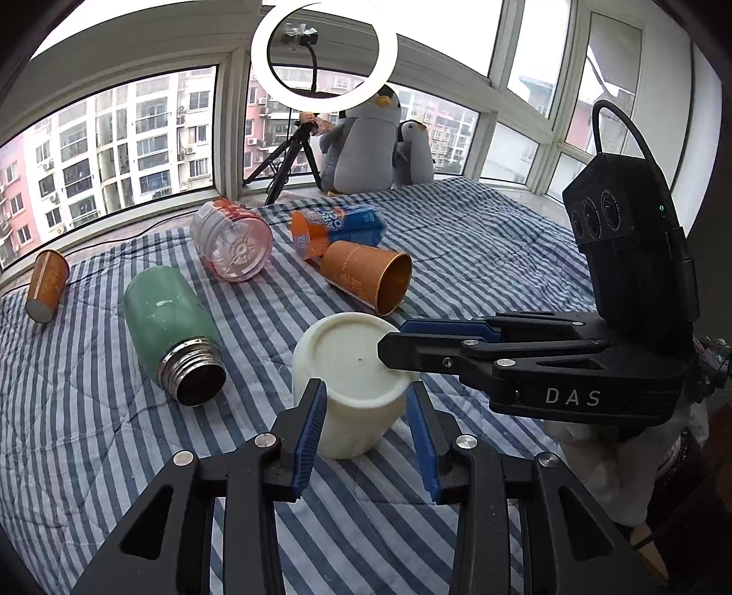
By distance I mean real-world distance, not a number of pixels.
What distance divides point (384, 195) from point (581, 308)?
475 millimetres

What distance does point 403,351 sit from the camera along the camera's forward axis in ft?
0.451

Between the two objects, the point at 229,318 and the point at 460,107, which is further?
the point at 460,107

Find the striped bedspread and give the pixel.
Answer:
(92, 412)

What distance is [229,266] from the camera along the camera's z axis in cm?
29.2

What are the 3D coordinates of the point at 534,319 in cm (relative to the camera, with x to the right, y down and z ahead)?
(10.1, 0.4, 15.0)

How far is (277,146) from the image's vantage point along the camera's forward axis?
0.541 metres

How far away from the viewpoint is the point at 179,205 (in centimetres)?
45.9

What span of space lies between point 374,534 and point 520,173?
1713 mm

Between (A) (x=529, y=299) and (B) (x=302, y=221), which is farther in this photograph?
(A) (x=529, y=299)

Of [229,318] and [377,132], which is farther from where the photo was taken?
[377,132]

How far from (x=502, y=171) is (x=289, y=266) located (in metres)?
1.307

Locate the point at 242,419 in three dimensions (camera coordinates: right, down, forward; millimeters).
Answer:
(-97, 83, 194)

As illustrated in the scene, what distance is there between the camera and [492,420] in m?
0.229

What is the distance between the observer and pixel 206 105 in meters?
0.388

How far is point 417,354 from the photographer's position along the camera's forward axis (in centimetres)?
13.0

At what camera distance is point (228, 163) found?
0.475 m

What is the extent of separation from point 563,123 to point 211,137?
1696 millimetres
